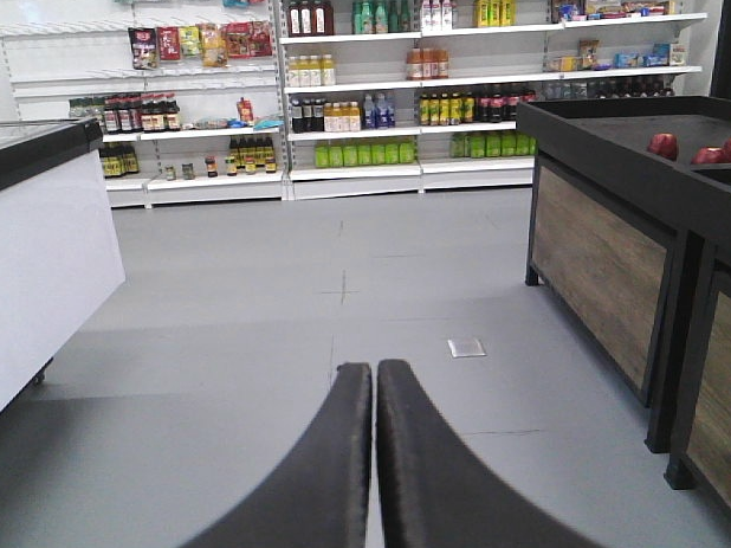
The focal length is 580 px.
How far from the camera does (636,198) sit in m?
1.350

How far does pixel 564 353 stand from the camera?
6.516 ft

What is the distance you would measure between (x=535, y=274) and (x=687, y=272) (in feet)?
3.965

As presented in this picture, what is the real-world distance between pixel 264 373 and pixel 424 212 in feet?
6.186

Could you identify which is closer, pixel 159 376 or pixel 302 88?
pixel 159 376

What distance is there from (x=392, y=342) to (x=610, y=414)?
2.477ft

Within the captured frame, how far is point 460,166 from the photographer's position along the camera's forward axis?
4.006 m

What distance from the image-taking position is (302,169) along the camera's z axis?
4129 mm

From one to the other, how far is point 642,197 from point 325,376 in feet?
3.585

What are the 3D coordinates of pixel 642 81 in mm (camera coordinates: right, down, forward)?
(1862, -1299, 3930)

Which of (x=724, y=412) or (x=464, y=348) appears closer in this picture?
(x=724, y=412)

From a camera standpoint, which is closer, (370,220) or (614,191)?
(614,191)

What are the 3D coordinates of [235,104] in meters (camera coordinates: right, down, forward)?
(-0.918, -1.201, 4.137)

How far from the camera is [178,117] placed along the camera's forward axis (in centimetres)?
392.6

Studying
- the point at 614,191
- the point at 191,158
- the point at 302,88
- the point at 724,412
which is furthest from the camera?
the point at 191,158

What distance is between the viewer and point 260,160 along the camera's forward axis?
4.076 m

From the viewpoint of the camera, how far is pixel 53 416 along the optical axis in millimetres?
1797

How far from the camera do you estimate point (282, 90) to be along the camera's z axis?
4093mm

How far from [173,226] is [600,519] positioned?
291.8 cm

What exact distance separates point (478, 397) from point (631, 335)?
0.467 metres

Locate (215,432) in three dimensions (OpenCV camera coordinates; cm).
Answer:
(-42.4, 44.9, 168.4)

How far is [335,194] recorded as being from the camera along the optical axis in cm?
399.5

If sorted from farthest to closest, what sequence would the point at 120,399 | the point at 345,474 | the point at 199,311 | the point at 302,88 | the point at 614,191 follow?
the point at 302,88
the point at 199,311
the point at 120,399
the point at 614,191
the point at 345,474
